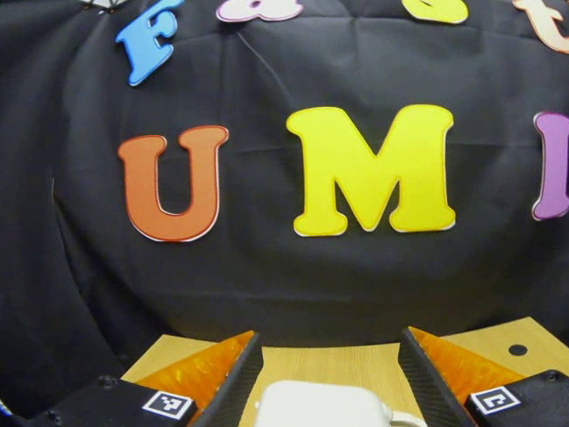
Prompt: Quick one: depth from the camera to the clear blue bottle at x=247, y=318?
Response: I can't answer that: there isn't a clear blue bottle in the photo.

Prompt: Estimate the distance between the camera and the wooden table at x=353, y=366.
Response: about 504 millimeters

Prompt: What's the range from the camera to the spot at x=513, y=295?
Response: about 471 millimeters

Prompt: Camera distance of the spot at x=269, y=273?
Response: about 577 millimeters

